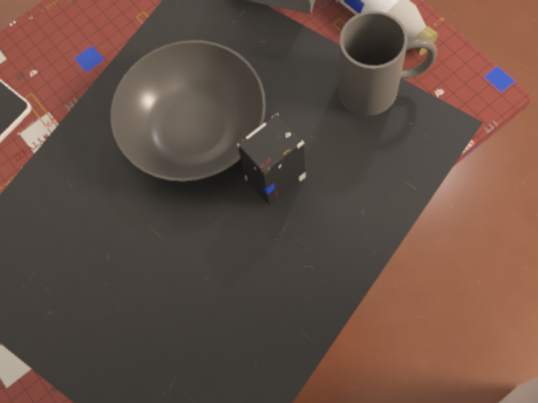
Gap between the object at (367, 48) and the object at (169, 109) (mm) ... 85
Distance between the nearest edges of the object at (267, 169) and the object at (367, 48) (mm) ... 92
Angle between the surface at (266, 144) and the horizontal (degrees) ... 0
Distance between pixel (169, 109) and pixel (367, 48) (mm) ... 241
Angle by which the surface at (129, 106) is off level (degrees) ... 54
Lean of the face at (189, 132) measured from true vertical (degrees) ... 90
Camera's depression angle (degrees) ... 69
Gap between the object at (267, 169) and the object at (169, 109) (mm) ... 4
